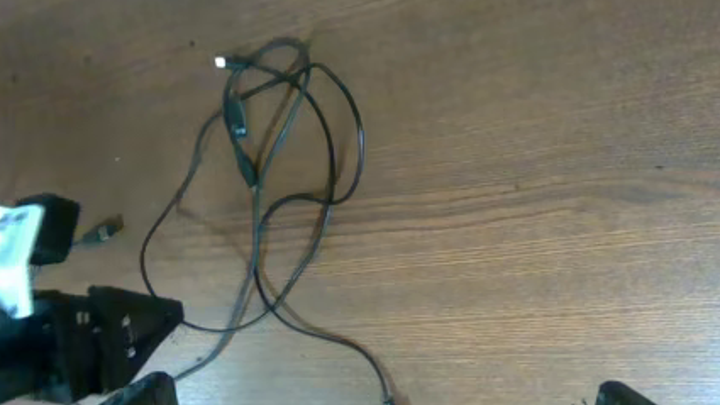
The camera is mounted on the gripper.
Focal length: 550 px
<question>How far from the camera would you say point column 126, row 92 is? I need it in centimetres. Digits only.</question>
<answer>53.1</answer>
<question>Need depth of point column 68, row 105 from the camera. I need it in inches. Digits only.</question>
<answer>22.1</answer>
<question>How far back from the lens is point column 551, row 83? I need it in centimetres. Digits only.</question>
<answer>38.1</answer>
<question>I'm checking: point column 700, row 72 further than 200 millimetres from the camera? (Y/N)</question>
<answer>Y</answer>
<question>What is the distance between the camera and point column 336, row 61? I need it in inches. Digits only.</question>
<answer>17.5</answer>
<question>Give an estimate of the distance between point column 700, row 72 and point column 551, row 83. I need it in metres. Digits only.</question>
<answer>0.094</answer>
